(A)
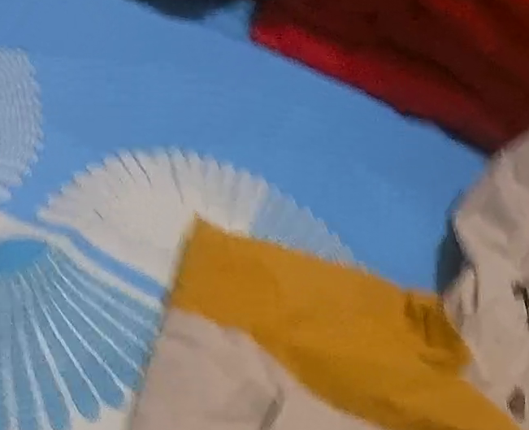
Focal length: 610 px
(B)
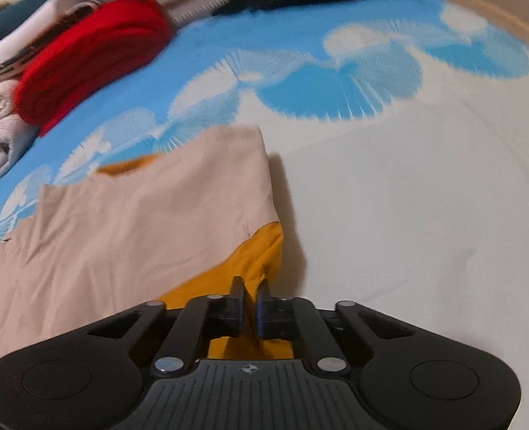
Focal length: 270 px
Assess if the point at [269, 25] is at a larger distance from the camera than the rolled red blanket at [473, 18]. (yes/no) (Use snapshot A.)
Yes
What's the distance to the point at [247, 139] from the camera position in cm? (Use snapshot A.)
The point at [247, 139] lies at roughly 52.7 cm from the camera.
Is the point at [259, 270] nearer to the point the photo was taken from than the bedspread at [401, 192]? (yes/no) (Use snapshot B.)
Yes
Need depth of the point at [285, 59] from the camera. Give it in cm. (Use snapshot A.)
The distance from the camera to the point at [285, 59] is 67.2 cm.
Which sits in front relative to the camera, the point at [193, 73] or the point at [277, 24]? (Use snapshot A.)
Of the point at [193, 73] and the point at [277, 24], the lower depth value goes to the point at [193, 73].
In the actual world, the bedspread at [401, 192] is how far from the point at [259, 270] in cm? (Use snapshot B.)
The bedspread at [401, 192] and the point at [259, 270] are 14.3 cm apart.
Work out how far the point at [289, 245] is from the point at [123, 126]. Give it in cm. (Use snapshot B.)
Going straight from the point at [289, 245] to the point at [123, 126] covers 42.9 cm.
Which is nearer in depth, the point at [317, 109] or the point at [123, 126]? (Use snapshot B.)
For the point at [317, 109] versus the point at [123, 126], closer to the camera is the point at [317, 109].
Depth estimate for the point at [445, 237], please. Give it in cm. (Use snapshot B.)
The estimated depth of the point at [445, 237] from the camera is 17.8 cm.
